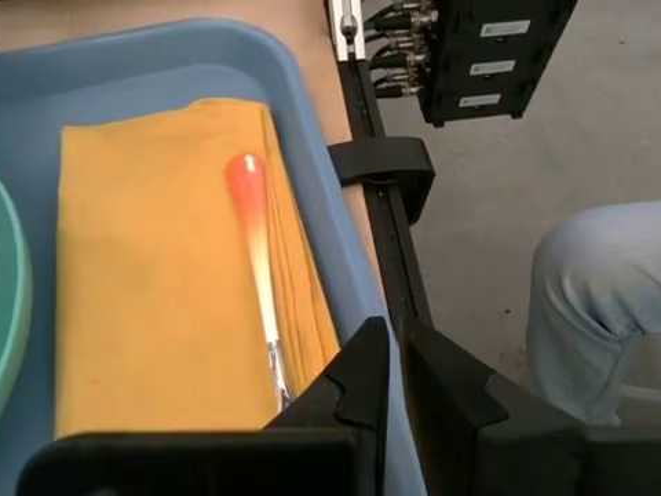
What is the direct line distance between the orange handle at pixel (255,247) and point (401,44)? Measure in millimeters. 326
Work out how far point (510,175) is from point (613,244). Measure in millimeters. 825
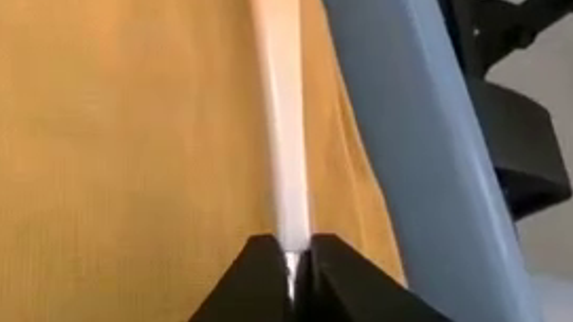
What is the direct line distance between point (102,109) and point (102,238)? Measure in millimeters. 24
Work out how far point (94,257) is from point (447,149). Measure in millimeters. 74
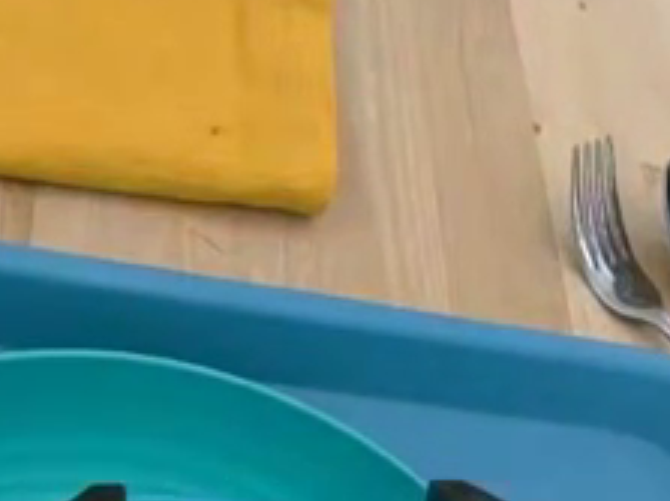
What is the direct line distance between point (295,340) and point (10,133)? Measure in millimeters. 108
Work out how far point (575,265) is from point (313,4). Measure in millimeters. 134
